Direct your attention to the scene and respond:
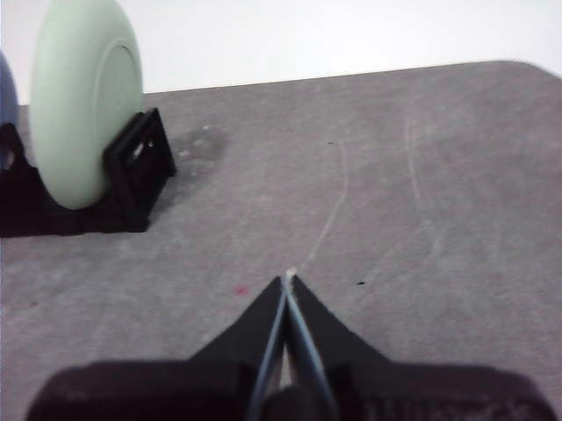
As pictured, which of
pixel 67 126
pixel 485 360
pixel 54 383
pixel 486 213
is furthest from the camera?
pixel 486 213

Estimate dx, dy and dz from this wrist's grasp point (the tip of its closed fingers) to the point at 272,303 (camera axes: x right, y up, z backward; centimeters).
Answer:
(-0.4, 0.1, 2.7)

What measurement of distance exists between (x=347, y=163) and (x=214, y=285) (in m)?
0.217

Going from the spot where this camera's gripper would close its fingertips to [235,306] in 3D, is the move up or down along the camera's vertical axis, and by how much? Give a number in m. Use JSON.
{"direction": "down", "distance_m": 0.043}

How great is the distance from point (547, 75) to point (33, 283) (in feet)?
2.388

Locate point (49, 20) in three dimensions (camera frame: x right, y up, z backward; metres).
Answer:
(-0.161, 0.128, -0.267)

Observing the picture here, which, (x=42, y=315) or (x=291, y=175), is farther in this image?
(x=291, y=175)

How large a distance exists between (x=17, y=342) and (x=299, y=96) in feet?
1.661

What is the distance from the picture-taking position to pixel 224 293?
0.963 feet

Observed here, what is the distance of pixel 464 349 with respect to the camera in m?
0.238

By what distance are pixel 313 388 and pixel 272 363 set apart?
14 mm

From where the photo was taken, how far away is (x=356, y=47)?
0.689 m

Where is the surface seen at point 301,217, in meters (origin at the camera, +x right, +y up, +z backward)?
(0.013, -0.008, -0.365)

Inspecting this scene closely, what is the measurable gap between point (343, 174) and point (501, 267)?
0.184m

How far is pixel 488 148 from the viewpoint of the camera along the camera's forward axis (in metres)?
0.442

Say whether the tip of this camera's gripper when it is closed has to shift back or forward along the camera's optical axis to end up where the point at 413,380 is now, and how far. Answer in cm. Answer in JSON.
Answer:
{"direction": "back", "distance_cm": 7.9}

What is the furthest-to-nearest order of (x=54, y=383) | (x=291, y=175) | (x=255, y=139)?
(x=255, y=139) > (x=291, y=175) > (x=54, y=383)

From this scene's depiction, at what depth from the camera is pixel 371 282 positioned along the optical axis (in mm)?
290

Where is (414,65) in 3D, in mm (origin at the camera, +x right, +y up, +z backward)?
(224, 255, -703)

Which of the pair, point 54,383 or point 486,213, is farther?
point 486,213

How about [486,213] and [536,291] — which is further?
[486,213]

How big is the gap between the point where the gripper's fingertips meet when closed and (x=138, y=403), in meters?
0.084

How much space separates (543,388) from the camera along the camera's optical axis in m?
0.213

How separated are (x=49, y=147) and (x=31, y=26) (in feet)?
1.732

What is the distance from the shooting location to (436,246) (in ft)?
1.034

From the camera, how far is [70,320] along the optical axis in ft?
0.935

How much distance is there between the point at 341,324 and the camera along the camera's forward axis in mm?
96
